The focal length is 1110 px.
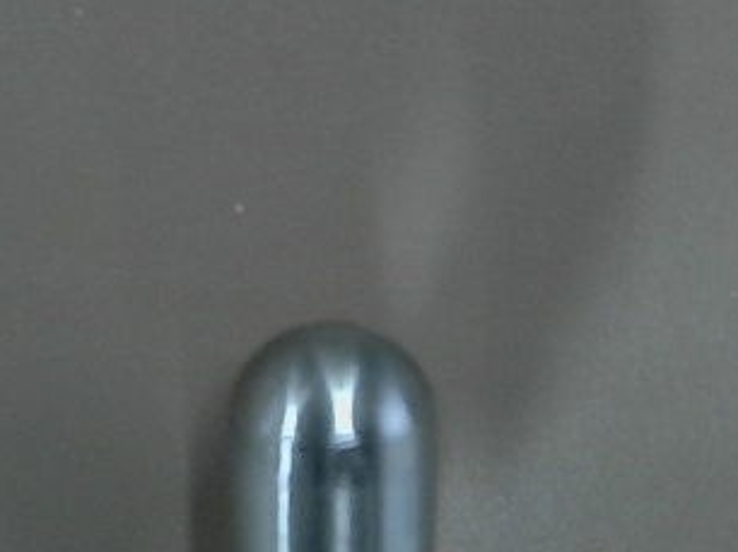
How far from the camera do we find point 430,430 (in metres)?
0.160

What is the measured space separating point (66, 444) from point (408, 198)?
0.205 ft

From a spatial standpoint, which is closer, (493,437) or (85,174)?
(85,174)

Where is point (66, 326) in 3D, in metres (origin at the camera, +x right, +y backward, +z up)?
(-0.044, -0.160, -0.008)

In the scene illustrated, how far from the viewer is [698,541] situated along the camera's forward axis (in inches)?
7.23

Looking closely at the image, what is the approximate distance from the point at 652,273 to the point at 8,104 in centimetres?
9.6

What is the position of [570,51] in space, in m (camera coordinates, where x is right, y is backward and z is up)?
(0.028, -0.158, 0.031)

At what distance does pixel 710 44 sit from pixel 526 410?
0.059 metres

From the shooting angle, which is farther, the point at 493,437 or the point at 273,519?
the point at 493,437

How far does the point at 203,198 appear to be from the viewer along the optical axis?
157 mm

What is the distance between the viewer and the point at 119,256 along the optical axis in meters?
0.158

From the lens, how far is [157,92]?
152 millimetres

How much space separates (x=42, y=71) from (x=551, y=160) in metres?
0.073

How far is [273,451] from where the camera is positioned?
14.9 cm

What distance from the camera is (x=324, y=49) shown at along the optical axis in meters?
0.153

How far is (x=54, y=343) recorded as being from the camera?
160mm

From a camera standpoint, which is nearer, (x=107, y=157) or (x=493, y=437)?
(x=107, y=157)

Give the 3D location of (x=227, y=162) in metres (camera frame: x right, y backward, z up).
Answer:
(-0.020, -0.156, 0.016)

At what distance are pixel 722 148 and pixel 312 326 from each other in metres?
0.064

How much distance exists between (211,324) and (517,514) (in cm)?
5.6

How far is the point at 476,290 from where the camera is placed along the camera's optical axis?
0.546 ft
